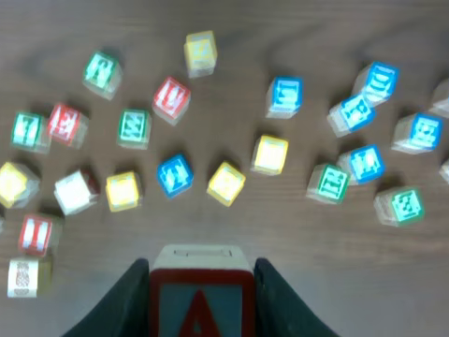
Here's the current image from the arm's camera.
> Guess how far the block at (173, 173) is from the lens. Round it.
32 cm
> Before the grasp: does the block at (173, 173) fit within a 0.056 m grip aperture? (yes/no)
Yes
